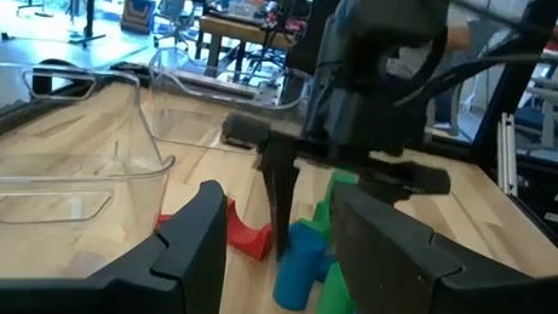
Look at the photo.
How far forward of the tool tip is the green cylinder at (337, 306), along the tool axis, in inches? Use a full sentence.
Along the tool axis, the green cylinder at (337, 306) sits beyond the tool tip by 4.5 inches.
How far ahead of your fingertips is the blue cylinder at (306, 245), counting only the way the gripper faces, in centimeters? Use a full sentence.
Measured along the approach axis, the fingertips are short of the blue cylinder at (306, 245) by 16.0 centimeters.
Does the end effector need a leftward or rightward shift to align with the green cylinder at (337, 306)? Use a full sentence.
In this image, the green cylinder at (337, 306) sits on the gripper's right.
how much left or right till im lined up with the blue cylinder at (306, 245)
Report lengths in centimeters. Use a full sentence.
Measured left/right from the fingertips, the blue cylinder at (306, 245) sits 3.9 centimeters right.
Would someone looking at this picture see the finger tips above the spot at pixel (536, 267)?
Yes.
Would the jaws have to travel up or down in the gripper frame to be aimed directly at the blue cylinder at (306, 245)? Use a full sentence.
For pointing at the blue cylinder at (306, 245), the required vertical shift in the tool frame is down.
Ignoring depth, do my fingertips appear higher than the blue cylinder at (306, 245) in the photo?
Yes.
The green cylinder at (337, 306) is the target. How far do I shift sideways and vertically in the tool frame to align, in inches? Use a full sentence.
To center the green cylinder at (337, 306) on the tool axis, the gripper moves 2.1 inches right and 5.8 inches down.
